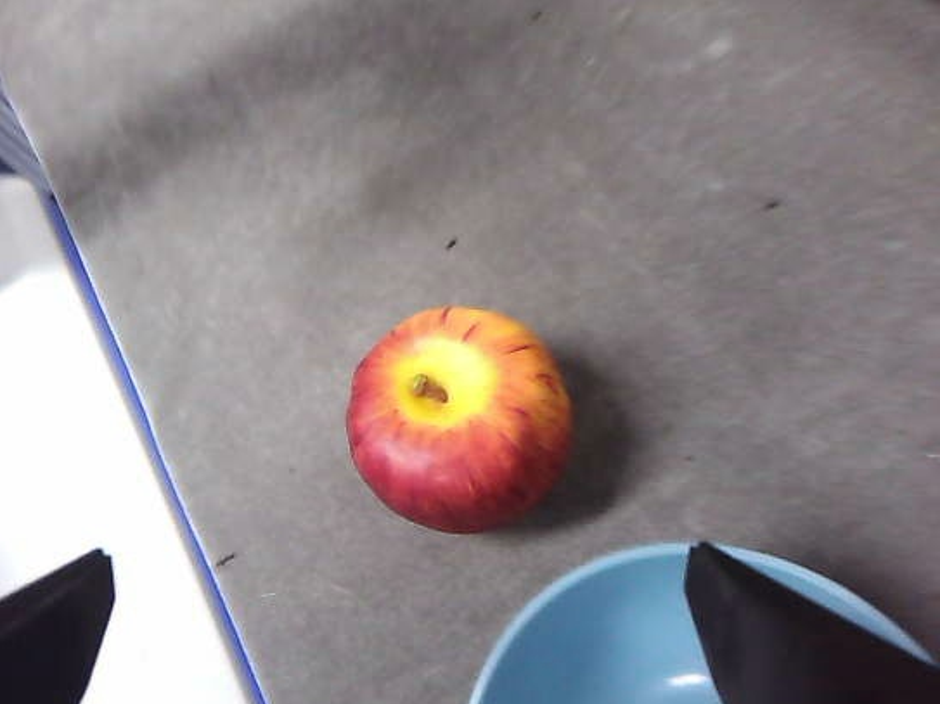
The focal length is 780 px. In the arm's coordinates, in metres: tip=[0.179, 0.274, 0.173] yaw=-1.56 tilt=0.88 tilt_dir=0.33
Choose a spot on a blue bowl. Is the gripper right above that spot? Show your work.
Blue bowl: at (594, 697)
Where the gripper would land: (537, 654)
Gap right in the picture ≈ 0.011 m
Gap up in the picture ≈ -0.009 m
Picture right, in the arm's axes = (cos(yaw), sin(yaw)) = (cos(-1.56), sin(-1.56)) = (0.011, -1.000)
Picture up, in the arm's axes = (-sin(yaw), cos(yaw)) = (1.000, 0.011)
Move = gap right × picture right + gap up × picture up = 0.011 × (0.011, -1.000) + (-0.009) × (1.000, 0.011) = (-0.009, -0.011) m
Target = tip + move = (0.179, 0.274) + (-0.009, -0.011) = (0.170, 0.263) m
Length of the move = √((-0.009)² + (-0.011)²) = 0.014 m
Lined up (within 0.02 m)? 0.014 < 0.02, so yes
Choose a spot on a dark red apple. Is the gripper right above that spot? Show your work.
Dark red apple: at (459, 417)
Where the gripper would land: (537, 654)
Gap right in the picture ≈ -0.015 m
Gap up in the picture ≈ 0.065 m
Picture right, in the arm's axes = (cos(yaw), sin(yaw)) = (cos(-1.56), sin(-1.56)) = (0.011, -1.000)
Picture up, in the arm's axes = (-sin(yaw), cos(yaw)) = (1.000, 0.011)
Move = gap right × picture right + gap up × picture up = -0.015 × (0.011, -1.000) + 0.065 × (1.000, 0.011) = (0.065, 0.016) m
Target = tip + move = (0.179, 0.274) + (0.065, 0.016) = (0.244, 0.290) m
Length of the move = √(0.065² + 0.016²) = 0.067 m
Lined up (within 0.02 m)? 0.067 ≥ 0.02, so no
